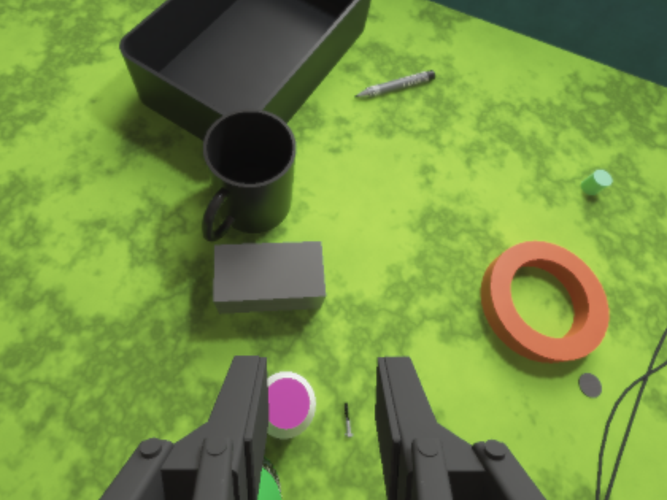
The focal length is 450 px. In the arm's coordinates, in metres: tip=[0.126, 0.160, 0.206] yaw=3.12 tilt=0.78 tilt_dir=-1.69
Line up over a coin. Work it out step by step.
Coin: at (589, 384)
Going straight down, the gripper lands at: (296, 403)
Offset right in the image ~ 0.277 m
Offset up in the image ~ 0.023 m
Image right, in the arm's axes = (cos(yaw), sin(yaw)) = (cos(3.12), sin(3.12)) = (-1.000, 0.022)
Image up, in the arm's axes = (-sin(yaw), cos(yaw)) = (-0.022, -1.000)
Move = offset right * image right + offset up * image up = 0.277 * (-1.000, 0.022) + 0.023 * (-0.022, -1.000) = (-0.278, -0.017) m
New position = tip + move = (0.126, 0.160) + (-0.278, -0.017) = (-0.152, 0.143) m
Length of the move = sqrt((-0.278)**2 + (-0.017)**2) = 0.279 m
Already lined up (within 0.02 m)? 0.279 >= 0.02, so no
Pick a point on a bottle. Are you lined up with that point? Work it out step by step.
Bottle: at (289, 405)
Going straight down, the gripper lands at: (296, 403)
Offset right in the image ~ -0.004 m
Offset up in the image ~ -0.001 m
Image right, in the arm's axes = (cos(yaw), sin(yaw)) = (cos(3.12), sin(3.12)) = (-1.000, 0.022)
Image up, in the arm's axes = (-sin(yaw), cos(yaw)) = (-0.022, -1.000)
Move = offset right * image right + offset up * image up = -0.004 * (-1.000, 0.022) + (-0.001) * (-0.022, -1.000) = (0.004, 0.001) m
New position = tip + move = (0.126, 0.160) + (0.004, 0.001) = (0.130, 0.161) m
Length of the move = sqrt(0.004**2 + 0.001**2) = 0.004 m
Lined up (within 0.02 m)? 0.004 < 0.02, so yes
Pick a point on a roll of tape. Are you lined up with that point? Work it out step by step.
Roll of tape: at (575, 286)
Going straight down, the gripper lands at: (296, 403)
Offset right in the image ~ 0.279 m
Offset up in the image ~ 0.112 m
Image right, in the arm's axes = (cos(yaw), sin(yaw)) = (cos(3.12), sin(3.12)) = (-1.000, 0.022)
Image up, in the arm's axes = (-sin(yaw), cos(yaw)) = (-0.022, -1.000)
Move = offset right * image right + offset up * image up = 0.279 * (-1.000, 0.022) + 0.112 * (-0.022, -1.000) = (-0.281, -0.106) m
New position = tip + move = (0.126, 0.160) + (-0.281, -0.106) = (-0.155, 0.054) m
Length of the move = sqrt((-0.281)**2 + (-0.106)**2) = 0.300 m
Lined up (within 0.02 m)? 0.300 >= 0.02, so no
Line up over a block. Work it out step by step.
Block: at (269, 276)
Going straight down, the gripper lands at: (296, 403)
Offset right in the image ~ -0.023 m
Offset up in the image ~ 0.103 m
Image right, in the arm's axes = (cos(yaw), sin(yaw)) = (cos(3.12), sin(3.12)) = (-1.000, 0.022)
Image up, in the arm's axes = (-sin(yaw), cos(yaw)) = (-0.022, -1.000)
Move = offset right * image right + offset up * image up = -0.023 * (-1.000, 0.022) + 0.103 * (-0.022, -1.000) = (0.021, -0.104) m
New position = tip + move = (0.126, 0.160) + (0.021, -0.104) = (0.147, 0.056) m
Length of the move = sqrt(0.021**2 + (-0.104)**2) = 0.106 m
Already lined up (within 0.02 m)? 0.106 >= 0.02, so no
